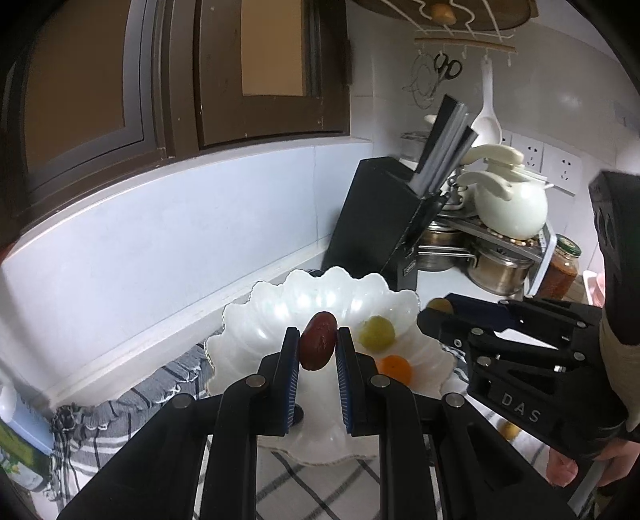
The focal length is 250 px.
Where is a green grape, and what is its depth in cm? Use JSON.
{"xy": [376, 333], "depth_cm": 29.8}
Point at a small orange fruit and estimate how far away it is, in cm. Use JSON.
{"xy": [394, 367], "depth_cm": 25.5}
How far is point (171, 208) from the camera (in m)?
0.256
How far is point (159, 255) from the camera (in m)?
0.265
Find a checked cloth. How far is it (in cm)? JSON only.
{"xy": [320, 480], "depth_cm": 18.3}
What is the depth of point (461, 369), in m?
0.282
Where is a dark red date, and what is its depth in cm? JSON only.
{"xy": [319, 340], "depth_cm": 11.5}
